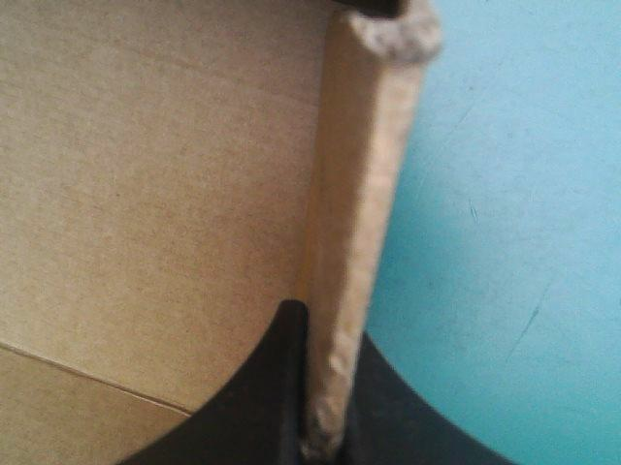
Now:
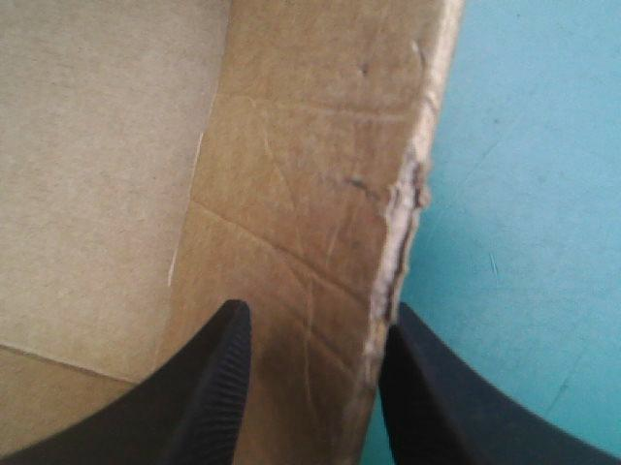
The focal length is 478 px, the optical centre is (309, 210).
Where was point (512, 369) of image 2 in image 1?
[491, 298]
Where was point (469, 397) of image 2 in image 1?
on the gripper
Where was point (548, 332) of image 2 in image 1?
[520, 265]
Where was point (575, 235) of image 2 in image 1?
[540, 182]
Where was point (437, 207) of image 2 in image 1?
[424, 163]
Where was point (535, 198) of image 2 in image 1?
[505, 151]
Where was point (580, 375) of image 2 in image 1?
[549, 301]
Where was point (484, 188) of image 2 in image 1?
[463, 145]
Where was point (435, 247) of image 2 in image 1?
[423, 196]
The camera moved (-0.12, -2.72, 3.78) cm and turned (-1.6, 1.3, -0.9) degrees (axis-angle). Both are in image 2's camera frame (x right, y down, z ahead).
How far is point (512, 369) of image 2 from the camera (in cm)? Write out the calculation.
In image 1: (491, 298)
Lens distortion: small
Without the rotation = (491, 298) rotated by (1.6, -1.3, 0.9) degrees = (477, 286)
Disparity in y = 286 - 369 = -83 px
Pixels from centre = 286 - 210 = 76 px
Depth = (focal length * move down - pixels from centre * move ahead) / disparity = (478 * (-2.72) - 76 * 3.78) / (-83) = (-1300.16 - 287.28) / (-83) = -1587.44 / (-83) = 19.1 cm
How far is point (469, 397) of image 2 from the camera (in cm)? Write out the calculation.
In image 1: it moves with the camera, so can't triangulate
Estimated depth: about 7.8 cm
